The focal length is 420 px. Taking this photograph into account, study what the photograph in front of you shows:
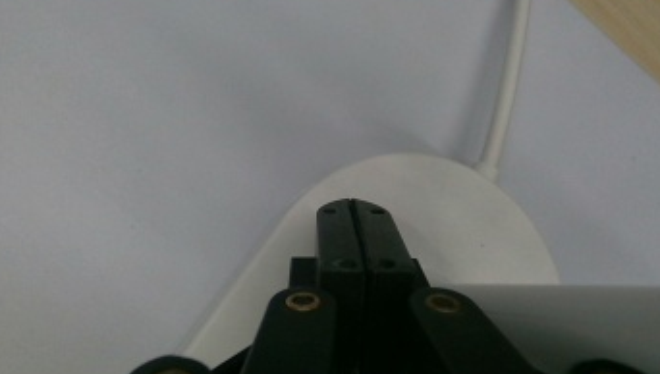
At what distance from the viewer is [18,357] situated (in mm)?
113

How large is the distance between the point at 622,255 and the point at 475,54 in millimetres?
107

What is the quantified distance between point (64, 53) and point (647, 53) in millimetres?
257

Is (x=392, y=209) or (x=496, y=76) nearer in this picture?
(x=392, y=209)

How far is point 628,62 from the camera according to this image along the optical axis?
210 millimetres

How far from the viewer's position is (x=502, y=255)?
0.471ft

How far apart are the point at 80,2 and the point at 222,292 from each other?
0.359ft

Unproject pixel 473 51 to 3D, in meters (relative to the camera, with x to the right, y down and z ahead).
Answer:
(0.061, -0.058, 0.185)

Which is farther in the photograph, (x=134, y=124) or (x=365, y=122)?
(x=365, y=122)

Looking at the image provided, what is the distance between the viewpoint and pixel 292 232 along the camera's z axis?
129 millimetres

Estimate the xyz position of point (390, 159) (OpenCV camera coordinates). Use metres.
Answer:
(0.020, -0.009, 0.139)

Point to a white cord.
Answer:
(508, 87)

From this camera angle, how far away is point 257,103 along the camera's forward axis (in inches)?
5.94

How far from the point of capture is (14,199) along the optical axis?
12.1 cm

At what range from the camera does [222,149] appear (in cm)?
14.3

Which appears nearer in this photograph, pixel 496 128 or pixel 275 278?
pixel 275 278

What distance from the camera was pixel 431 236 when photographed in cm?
13.6

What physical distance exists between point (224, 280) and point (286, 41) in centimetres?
9.1
